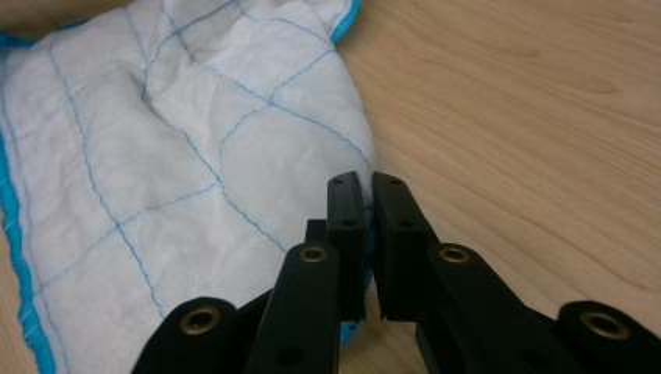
Give the depth of the cloth located at (194, 156) relative to the camera.
a. 0.411 metres
b. 0.163 metres
c. 0.259 metres
d. 0.652 metres
b
What depth would a depth sensor at the camera report for point (446, 50)?
a. 0.630 metres
b. 0.197 metres
c. 0.290 metres
d. 0.428 metres
b
Quick one: depth of point (576, 156)?
a. 0.073 metres
b. 0.319 metres
c. 0.153 metres
c
please estimate depth for point (208, 264)
a. 0.114 metres
b. 0.065 metres
a
